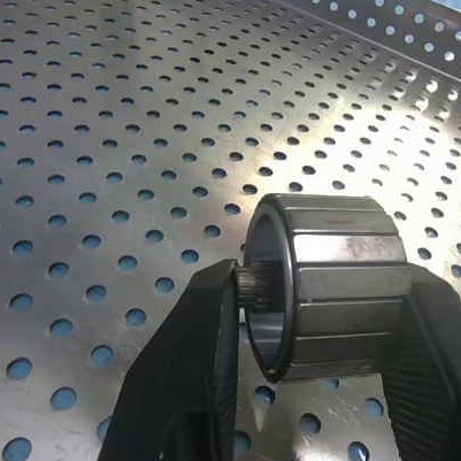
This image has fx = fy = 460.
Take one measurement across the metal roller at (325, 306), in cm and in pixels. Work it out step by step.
Actual size ≈ 3.3 cm
Edge pixels: (316, 196), (331, 375)
Size in pixels = sqrt((331 - 316)^2 + (375 - 196)^2) = 180 px
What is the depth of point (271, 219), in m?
0.086
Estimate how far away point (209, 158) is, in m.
0.198
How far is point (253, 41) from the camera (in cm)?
28.3
